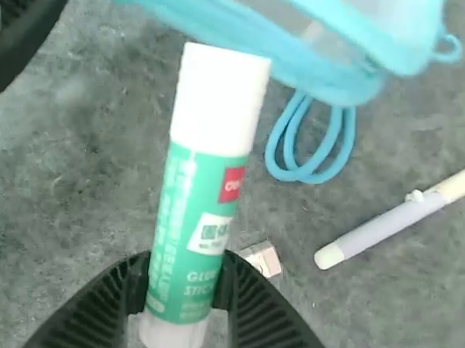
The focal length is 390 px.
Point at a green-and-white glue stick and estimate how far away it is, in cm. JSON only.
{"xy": [205, 191], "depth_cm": 10.6}
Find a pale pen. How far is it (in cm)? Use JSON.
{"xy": [395, 221], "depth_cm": 22.3}
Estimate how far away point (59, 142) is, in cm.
21.6
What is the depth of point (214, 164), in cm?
10.4
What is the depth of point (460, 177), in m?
0.225
